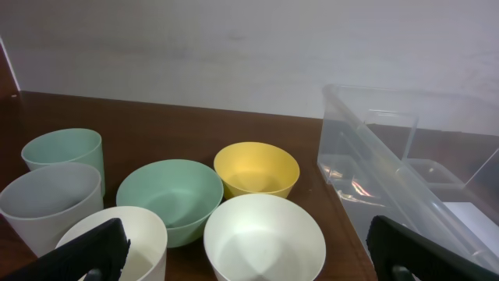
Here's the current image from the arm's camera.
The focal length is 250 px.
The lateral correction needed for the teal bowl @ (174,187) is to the left.
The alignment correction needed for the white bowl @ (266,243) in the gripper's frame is 0.7 inches right and 6.3 inches down.
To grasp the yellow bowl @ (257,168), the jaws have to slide right.
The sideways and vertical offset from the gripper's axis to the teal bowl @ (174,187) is 4.1 inches left and 5.4 inches down.
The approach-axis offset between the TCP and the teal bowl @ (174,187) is 8.4 inches.
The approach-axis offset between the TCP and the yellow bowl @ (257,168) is 10.9 inches.
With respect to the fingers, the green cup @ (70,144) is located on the left.
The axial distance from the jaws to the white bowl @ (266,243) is 5.4 inches.
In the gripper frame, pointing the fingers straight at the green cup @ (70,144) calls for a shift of 8.8 inches left and 2.7 inches down.
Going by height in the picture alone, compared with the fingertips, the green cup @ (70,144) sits higher.
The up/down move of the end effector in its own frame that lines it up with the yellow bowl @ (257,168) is 5.8 inches down.
